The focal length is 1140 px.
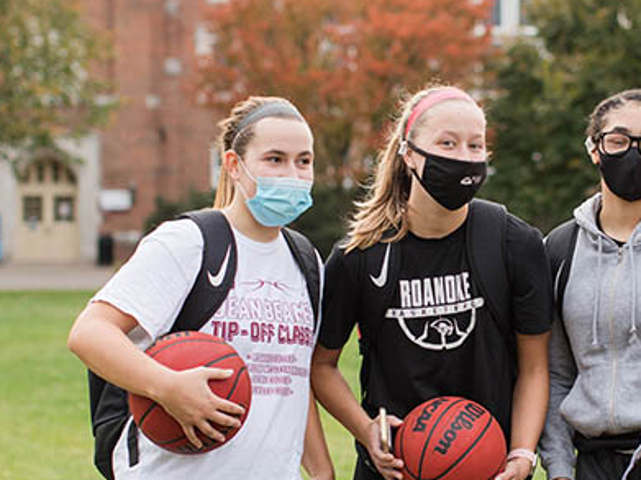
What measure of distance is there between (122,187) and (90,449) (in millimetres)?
34921

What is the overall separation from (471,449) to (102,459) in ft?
4.00

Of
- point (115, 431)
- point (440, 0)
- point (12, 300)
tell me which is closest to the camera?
point (115, 431)

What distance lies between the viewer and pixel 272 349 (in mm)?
3784

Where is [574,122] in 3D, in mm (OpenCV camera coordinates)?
(6319, -2961, 27962)

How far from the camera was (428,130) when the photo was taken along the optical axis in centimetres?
398

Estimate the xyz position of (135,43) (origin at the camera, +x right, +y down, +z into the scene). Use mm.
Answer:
(-7079, -7599, 45839)

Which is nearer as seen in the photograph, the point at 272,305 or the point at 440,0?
the point at 272,305

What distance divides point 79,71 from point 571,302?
3470 cm

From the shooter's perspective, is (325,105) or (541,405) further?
(325,105)

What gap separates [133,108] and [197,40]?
148 inches

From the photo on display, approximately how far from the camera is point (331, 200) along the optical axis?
122 ft

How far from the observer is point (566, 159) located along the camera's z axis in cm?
2799

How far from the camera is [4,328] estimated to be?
2199cm

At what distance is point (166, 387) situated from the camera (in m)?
3.39

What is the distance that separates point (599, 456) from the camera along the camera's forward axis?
3849 millimetres

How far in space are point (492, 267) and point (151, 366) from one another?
3.98ft

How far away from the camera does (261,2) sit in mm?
34459

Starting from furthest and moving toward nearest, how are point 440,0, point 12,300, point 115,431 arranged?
point 440,0 > point 12,300 > point 115,431

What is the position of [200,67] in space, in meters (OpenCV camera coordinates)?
(-3.60, -5.25, 35.89)

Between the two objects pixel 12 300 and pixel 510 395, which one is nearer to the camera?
pixel 510 395

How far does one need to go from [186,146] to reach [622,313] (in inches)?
1702

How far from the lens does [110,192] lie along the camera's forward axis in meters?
45.3
